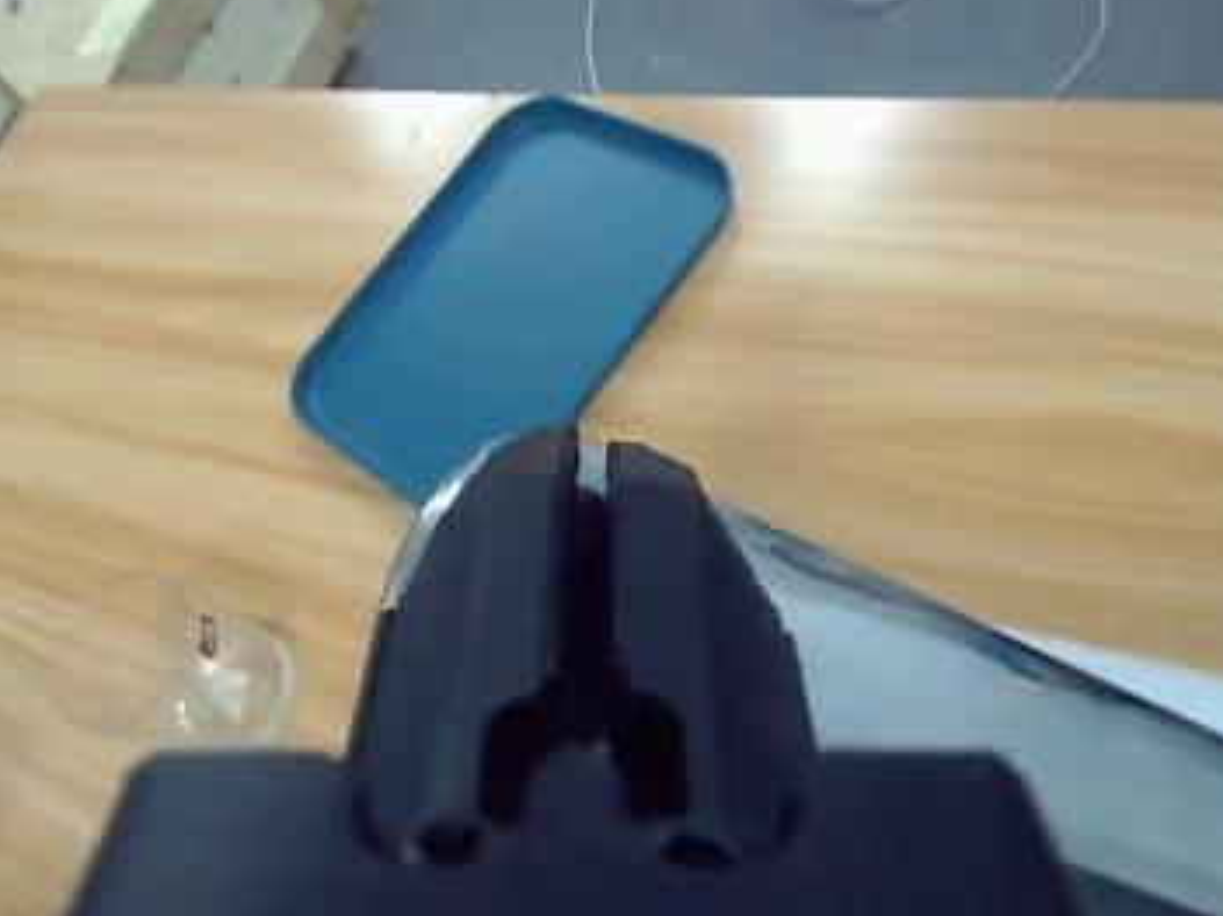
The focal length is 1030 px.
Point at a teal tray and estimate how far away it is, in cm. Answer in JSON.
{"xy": [506, 287], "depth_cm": 55.4}
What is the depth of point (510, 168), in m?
0.591
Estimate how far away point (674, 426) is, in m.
0.483
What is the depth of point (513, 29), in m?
1.798
